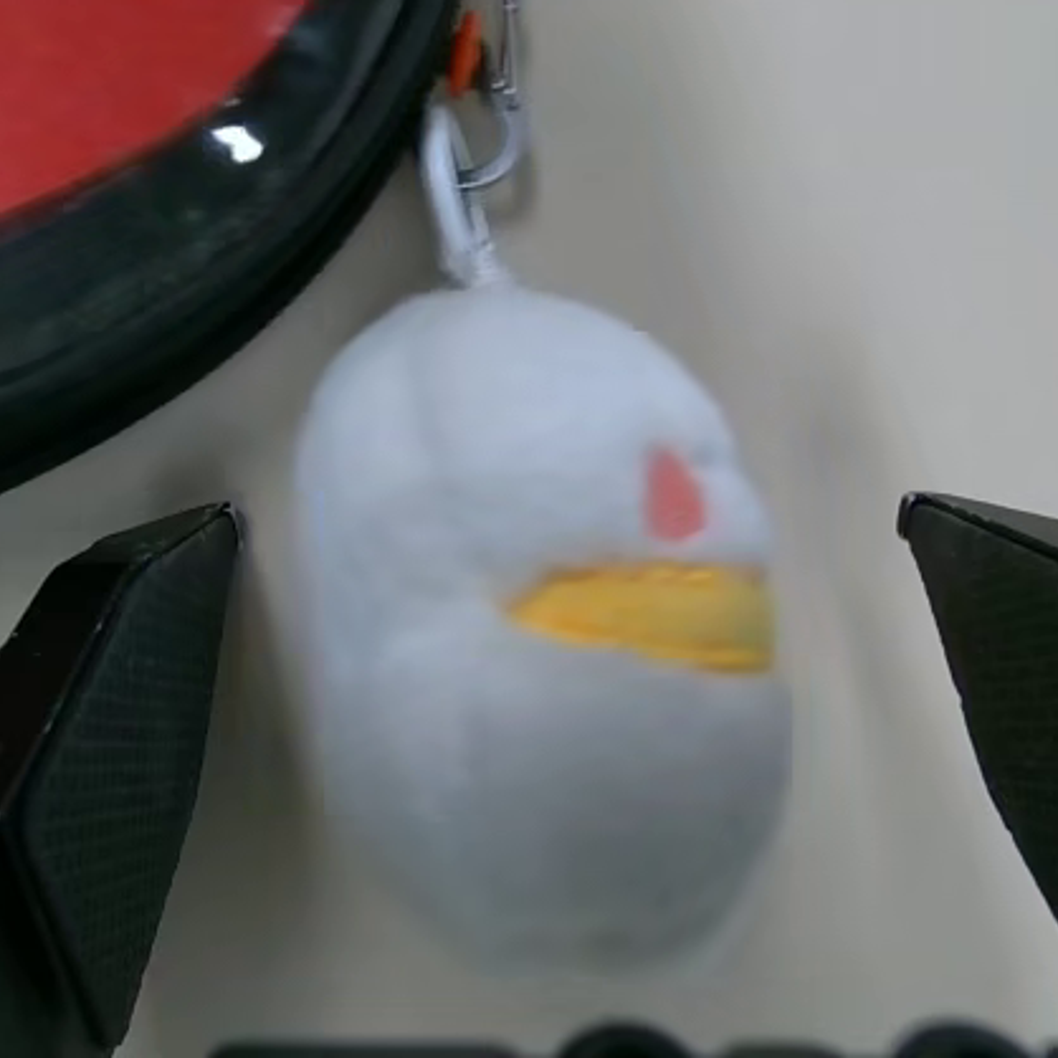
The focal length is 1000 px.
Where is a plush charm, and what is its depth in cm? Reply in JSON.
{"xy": [537, 669], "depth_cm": 7.5}
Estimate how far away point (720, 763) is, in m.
0.08
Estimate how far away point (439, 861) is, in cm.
7.5
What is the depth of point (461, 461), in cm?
8.1
